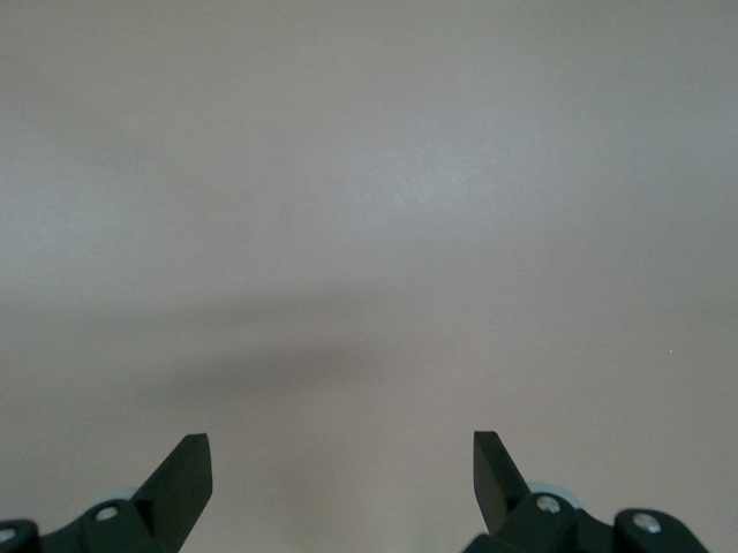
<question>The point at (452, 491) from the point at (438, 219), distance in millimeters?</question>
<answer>396</answer>
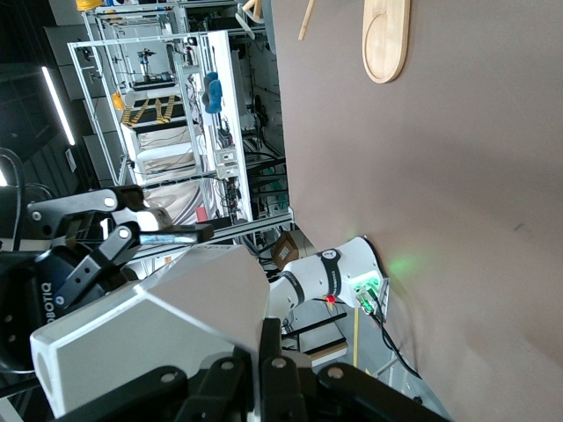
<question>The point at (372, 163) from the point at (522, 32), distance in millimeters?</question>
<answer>437</answer>
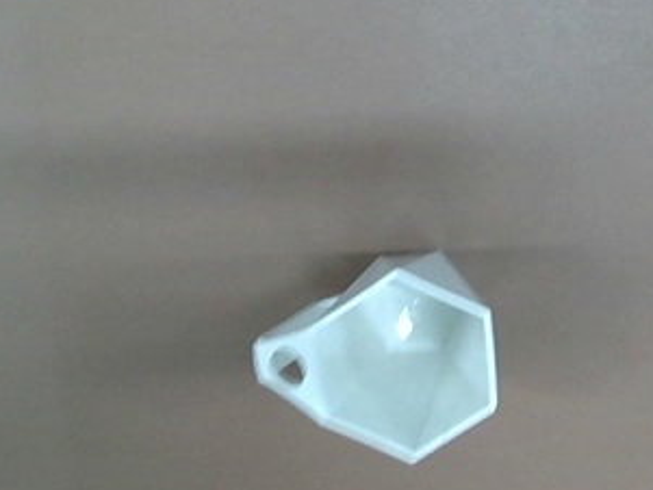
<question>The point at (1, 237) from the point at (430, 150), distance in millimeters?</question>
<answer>234</answer>
